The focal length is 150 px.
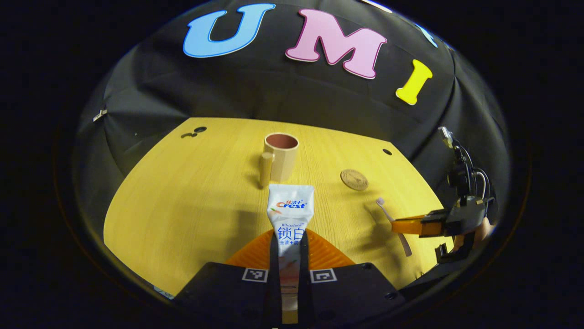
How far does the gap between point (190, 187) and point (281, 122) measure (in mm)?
462

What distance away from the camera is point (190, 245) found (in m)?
0.172

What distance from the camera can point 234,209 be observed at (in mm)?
255

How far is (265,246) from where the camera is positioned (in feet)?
0.335

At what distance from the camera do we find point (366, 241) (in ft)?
0.770

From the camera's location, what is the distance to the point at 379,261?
7.53 inches

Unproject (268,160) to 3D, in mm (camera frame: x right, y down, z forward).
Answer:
(-39, -15, 257)

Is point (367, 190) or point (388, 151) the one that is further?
point (388, 151)

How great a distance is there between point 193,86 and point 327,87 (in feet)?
1.728

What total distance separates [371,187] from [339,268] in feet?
1.196

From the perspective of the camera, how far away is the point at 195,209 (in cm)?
23.2

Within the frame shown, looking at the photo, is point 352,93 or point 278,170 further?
point 352,93

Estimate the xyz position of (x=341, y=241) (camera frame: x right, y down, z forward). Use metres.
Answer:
(0.096, 0.159, 0.234)

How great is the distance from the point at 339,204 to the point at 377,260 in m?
0.174

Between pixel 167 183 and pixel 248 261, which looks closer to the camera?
pixel 248 261

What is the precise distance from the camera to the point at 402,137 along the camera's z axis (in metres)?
0.624

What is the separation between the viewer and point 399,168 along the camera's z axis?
0.479 metres

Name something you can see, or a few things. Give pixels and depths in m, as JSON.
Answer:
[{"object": "toothpaste", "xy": [290, 214], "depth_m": 0.129}]
